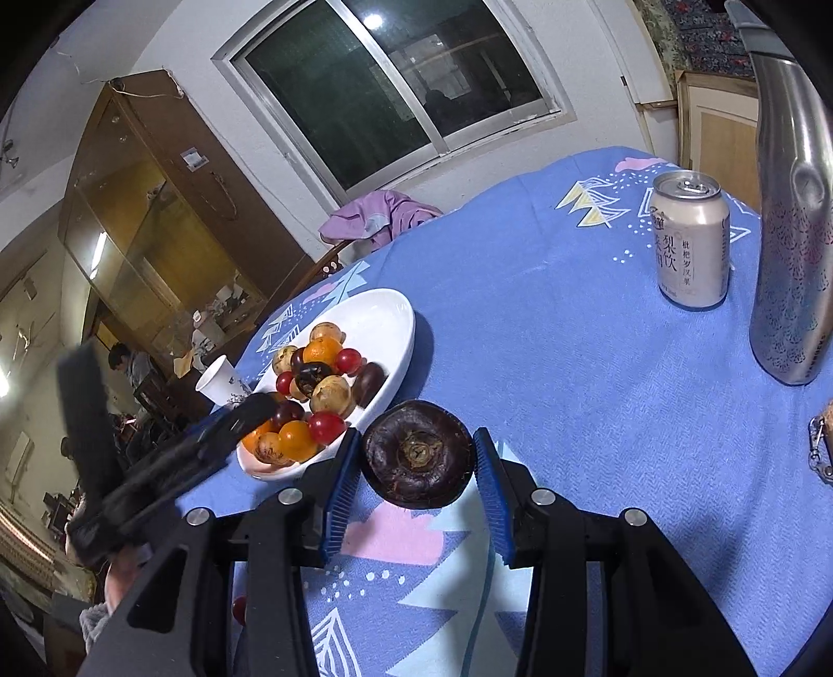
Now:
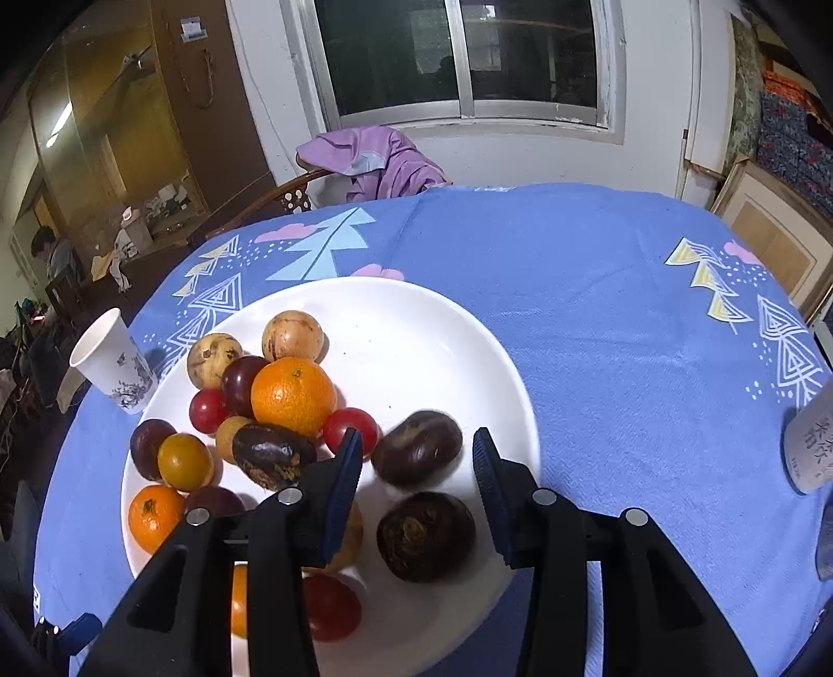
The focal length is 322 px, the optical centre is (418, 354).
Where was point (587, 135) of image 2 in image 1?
[544, 126]
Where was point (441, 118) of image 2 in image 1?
[424, 164]
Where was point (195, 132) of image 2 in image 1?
[233, 239]
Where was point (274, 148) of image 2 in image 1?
[303, 235]
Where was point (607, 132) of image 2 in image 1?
[561, 114]
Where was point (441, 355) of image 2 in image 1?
[389, 316]
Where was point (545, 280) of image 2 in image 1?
[460, 260]
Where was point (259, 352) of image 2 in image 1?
hidden
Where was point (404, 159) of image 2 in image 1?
[402, 211]
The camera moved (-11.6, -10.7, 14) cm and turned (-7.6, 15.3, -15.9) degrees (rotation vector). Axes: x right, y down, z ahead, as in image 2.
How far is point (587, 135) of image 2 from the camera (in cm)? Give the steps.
In image 1: (544, 126)
Lens distortion: too large to triangulate
Depth by eye ≈ 84.5 cm
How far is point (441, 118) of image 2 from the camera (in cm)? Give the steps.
In image 1: (424, 164)
Lens distortion: too large to triangulate
Depth by eye ≈ 98.5 cm
